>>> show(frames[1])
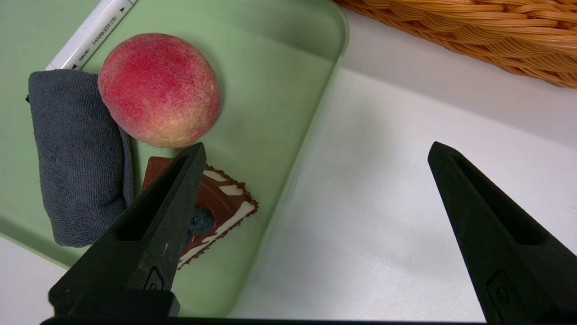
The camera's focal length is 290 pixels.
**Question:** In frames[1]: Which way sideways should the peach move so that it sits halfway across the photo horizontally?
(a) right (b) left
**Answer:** (a)

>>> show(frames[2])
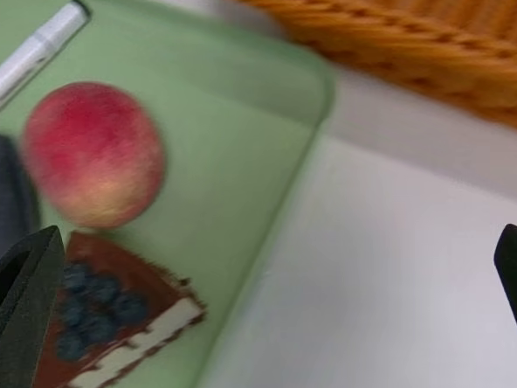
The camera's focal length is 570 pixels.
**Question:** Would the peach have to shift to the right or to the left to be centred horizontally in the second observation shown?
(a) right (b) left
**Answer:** (a)

